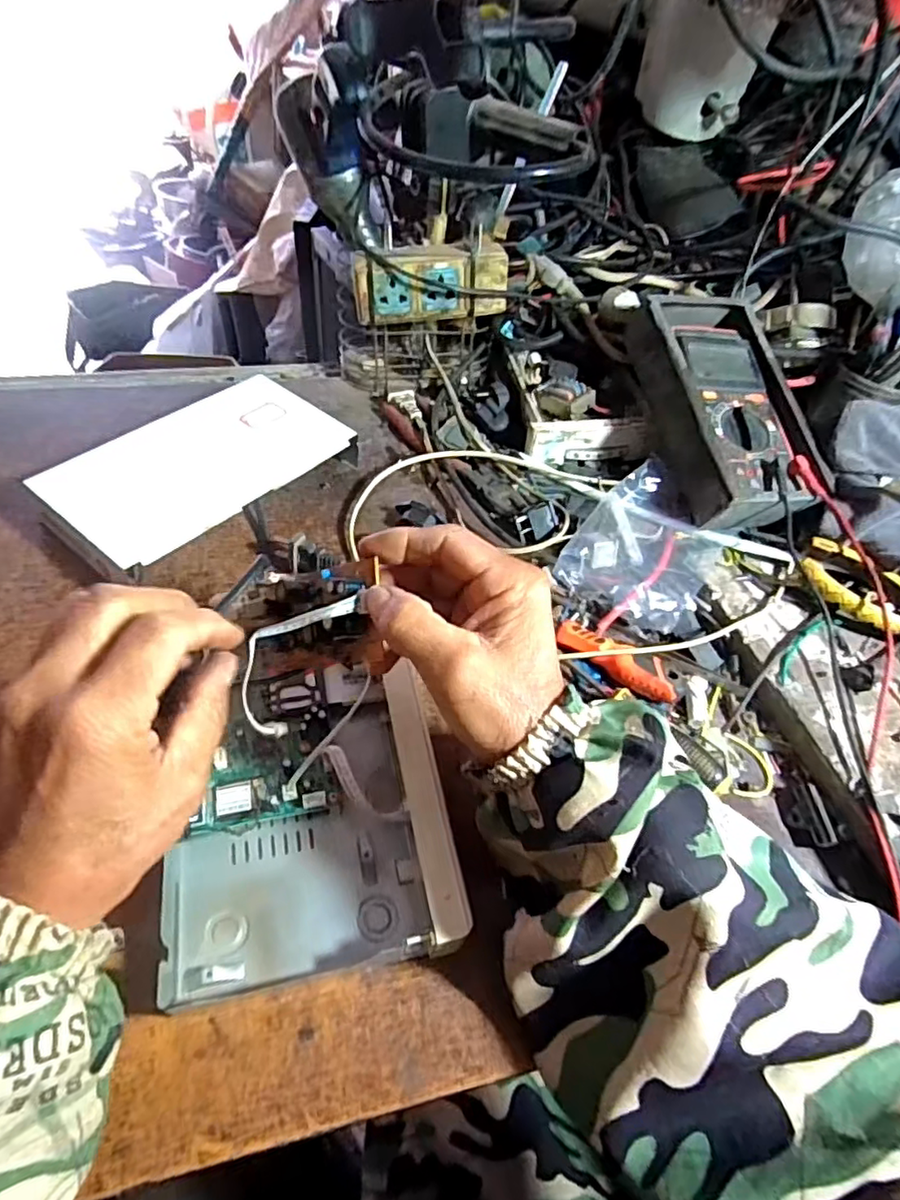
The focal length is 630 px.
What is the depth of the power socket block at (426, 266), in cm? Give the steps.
Edges: (352, 292), (508, 274)
Physical size: about 14.0 cm
Apparent size = sqrt((508 - 352)^2 + (292 - 274)^2) = 157 px
Depth = focal length * physical size / apparent size = 630 * 14.0 / 157 = 56.2 cm
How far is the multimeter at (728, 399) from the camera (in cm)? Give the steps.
Edges: (660, 294), (770, 525)
Physical size: about 22.1 cm
Apparent size = sqrt((770 - 660)^2 + (525 - 294)^2) = 256 px
Depth = focal length * physical size / apparent size = 630 * 22.1 / 256 = 54.4 cm
